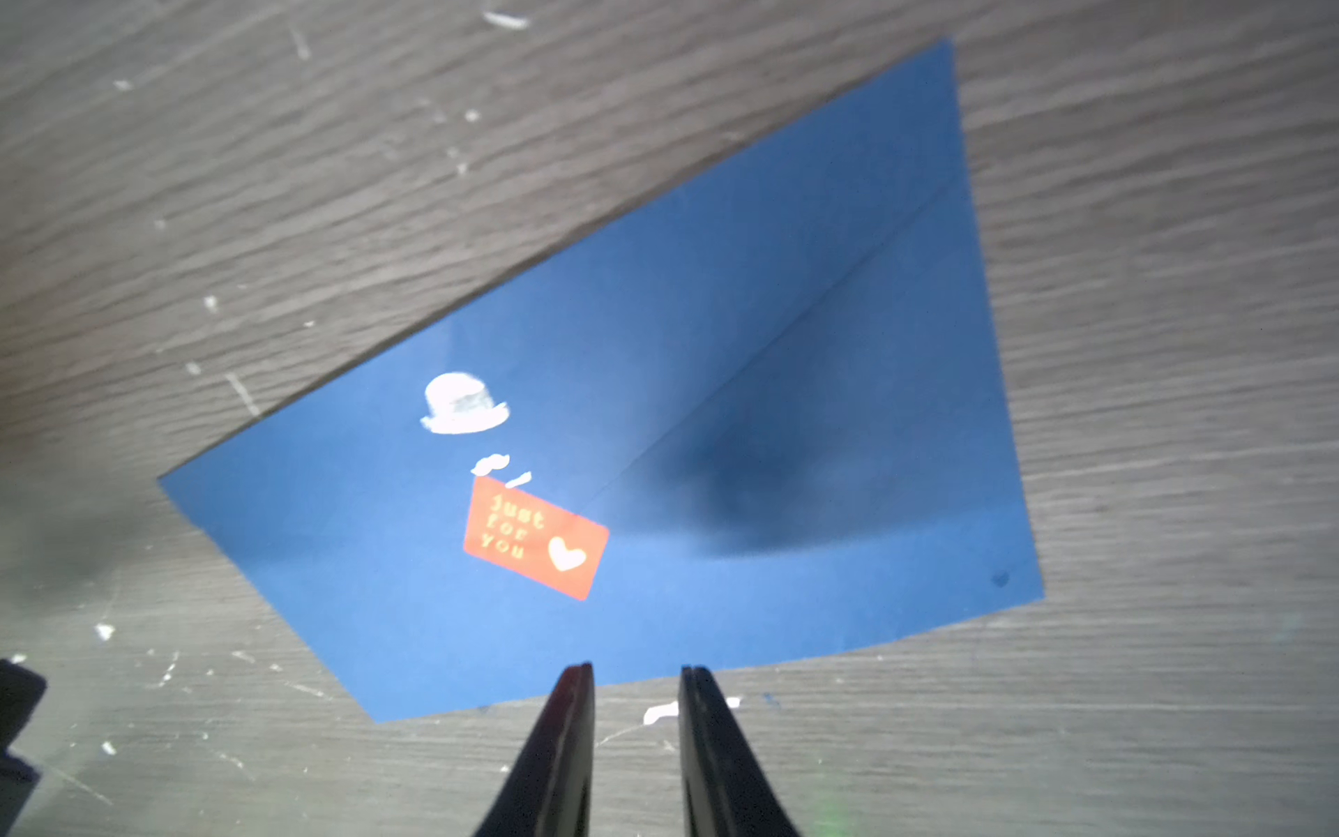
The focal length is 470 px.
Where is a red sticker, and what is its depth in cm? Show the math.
Pixel: (535, 538)
Endpoints: (469, 511), (598, 565)
Apparent size = √((598 - 469)² + (565 - 511)²) = 140 px
Physical size ≈ 3.7 cm
Depth = focal length · physical size / apparent size = 470 · 3.7 / 140 = 12.4 cm
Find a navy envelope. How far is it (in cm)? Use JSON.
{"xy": [761, 327], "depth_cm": 9.2}
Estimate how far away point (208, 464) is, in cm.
13.8
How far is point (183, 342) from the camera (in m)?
0.120
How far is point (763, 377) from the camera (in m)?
0.096
